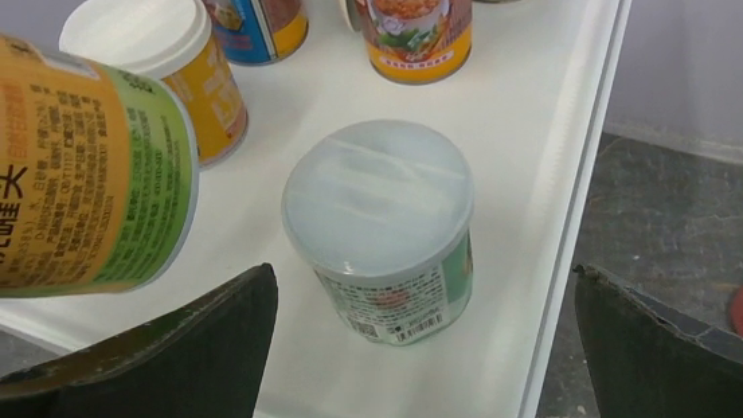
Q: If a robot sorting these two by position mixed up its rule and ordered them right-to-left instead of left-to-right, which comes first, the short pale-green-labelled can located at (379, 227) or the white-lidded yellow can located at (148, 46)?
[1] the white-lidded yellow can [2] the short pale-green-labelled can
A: 2
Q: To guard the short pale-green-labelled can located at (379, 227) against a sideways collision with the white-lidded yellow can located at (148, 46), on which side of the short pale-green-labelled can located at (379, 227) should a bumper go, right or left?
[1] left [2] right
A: 1
